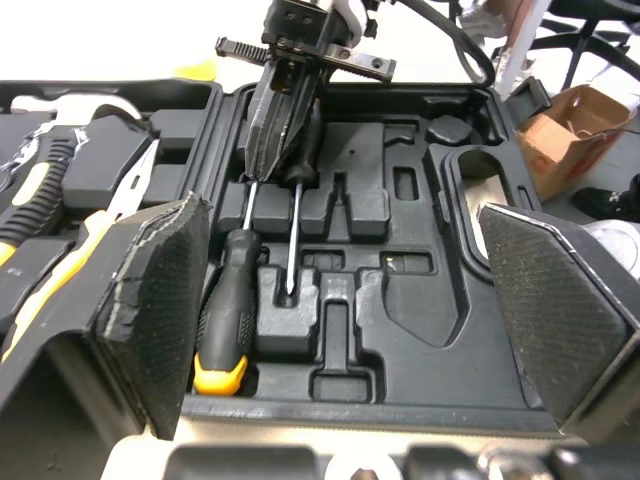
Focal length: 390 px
Depth reading at the black-and-yellow-handled screwdriver located at (x=225, y=335)?
a) 4.7cm
b) 2.4cm
c) 9.3cm
d) 18.5cm

d

Tell me the distance from the viewpoint to the spot at pixel (x=429, y=210).
a) 24.0cm
b) 13.2cm

a

Checking: how far is the spot at pixel (x=135, y=235) from the black-and-yellow-handled screwdriver located at (x=225, y=335)?
a) 7.7cm
b) 12.6cm

b

The spot at pixel (x=496, y=371) from the spot at pixel (x=73, y=398), distance?
a) 8.0cm
b) 11.6cm
c) 16.9cm

c

distance from camera to the spot at pixel (x=133, y=203)?
a) 23.4cm
b) 44.0cm
c) 12.4cm
d) 83.0cm

a

